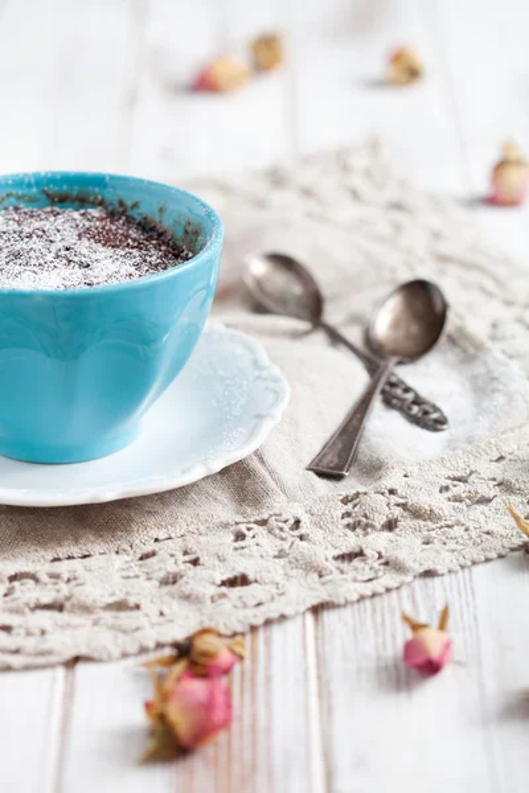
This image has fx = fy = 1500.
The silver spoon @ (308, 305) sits 22 inches from the camera.
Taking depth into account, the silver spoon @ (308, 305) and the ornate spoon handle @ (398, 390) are 3 inches apart.
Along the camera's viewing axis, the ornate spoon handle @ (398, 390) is 20 inches out.
